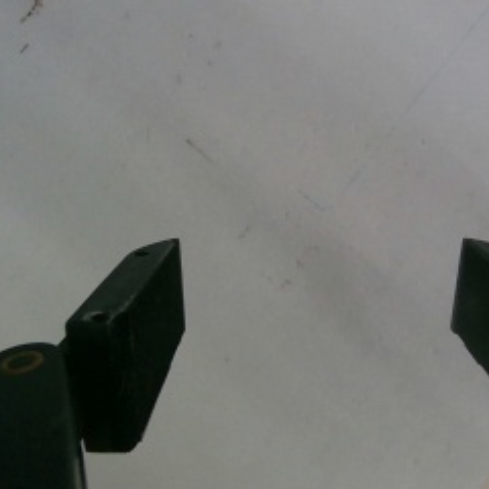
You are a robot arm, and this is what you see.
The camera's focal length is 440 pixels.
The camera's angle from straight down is 9 degrees.
